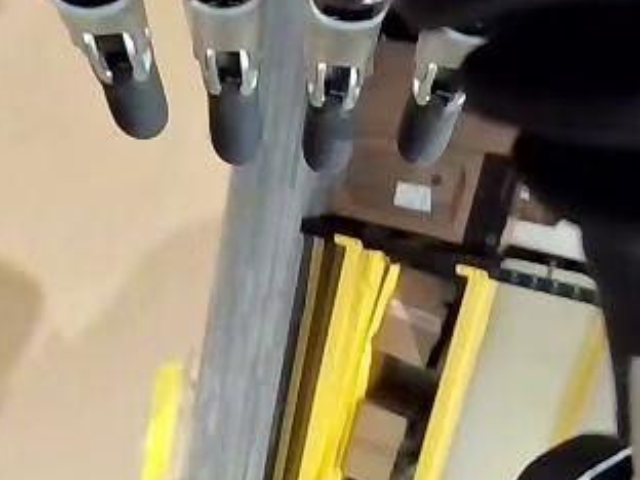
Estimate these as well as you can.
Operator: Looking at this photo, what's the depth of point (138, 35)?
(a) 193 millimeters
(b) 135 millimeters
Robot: (b)
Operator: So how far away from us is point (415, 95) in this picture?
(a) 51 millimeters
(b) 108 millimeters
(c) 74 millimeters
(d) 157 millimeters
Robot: (d)
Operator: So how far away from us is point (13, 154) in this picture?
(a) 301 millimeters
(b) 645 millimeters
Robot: (a)
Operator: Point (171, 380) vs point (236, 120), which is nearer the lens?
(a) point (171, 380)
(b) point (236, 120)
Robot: (b)
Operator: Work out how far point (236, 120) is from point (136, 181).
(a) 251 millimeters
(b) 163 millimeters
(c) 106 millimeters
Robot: (a)
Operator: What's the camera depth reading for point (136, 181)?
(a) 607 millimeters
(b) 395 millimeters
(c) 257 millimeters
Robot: (b)
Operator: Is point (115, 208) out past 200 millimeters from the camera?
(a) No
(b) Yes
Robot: (b)
